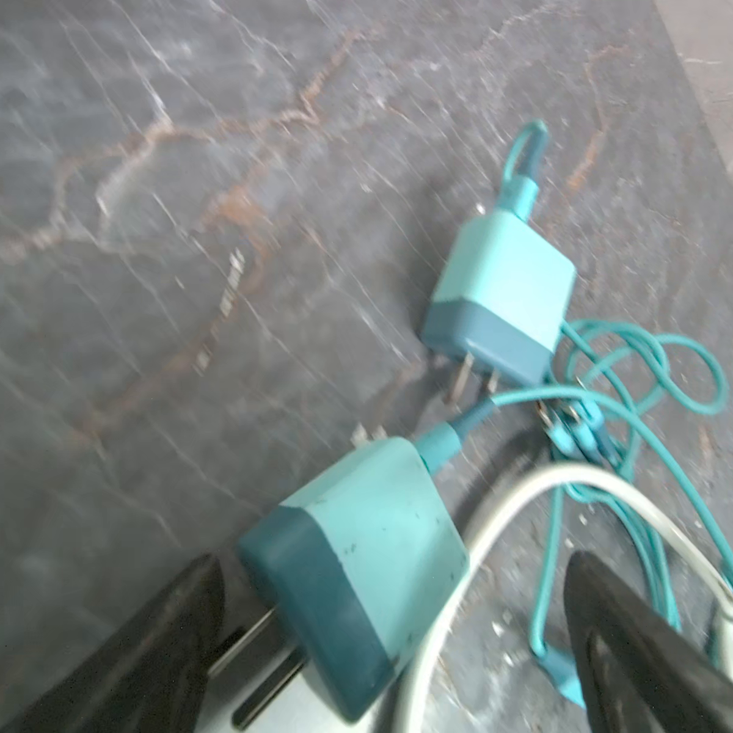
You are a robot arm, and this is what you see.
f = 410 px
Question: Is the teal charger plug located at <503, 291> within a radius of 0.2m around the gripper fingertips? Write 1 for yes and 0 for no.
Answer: 1

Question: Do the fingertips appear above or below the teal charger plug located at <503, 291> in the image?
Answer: below

